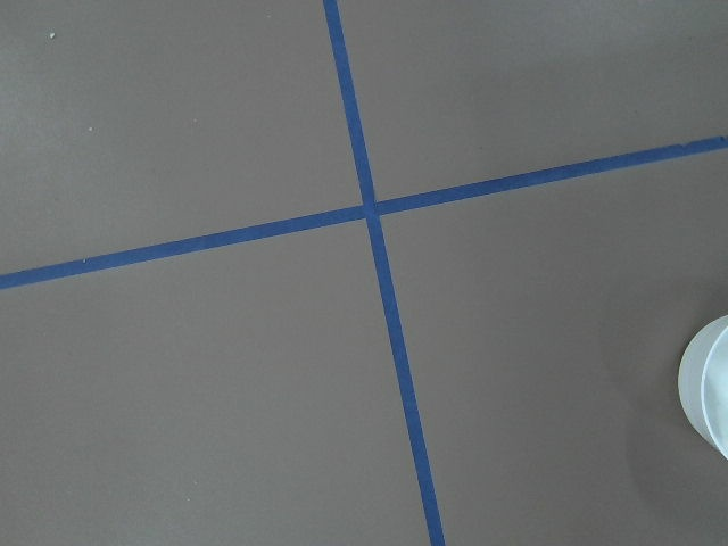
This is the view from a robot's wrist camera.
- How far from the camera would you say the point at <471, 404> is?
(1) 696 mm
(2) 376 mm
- 2
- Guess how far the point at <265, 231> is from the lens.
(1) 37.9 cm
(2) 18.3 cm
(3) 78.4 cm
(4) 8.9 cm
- 1
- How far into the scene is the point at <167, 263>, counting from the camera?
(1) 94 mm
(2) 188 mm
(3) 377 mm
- 3
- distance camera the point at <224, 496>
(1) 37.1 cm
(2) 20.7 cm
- 1
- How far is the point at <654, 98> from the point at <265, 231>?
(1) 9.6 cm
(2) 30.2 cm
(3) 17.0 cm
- 2
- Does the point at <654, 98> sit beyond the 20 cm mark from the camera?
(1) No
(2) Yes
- 2
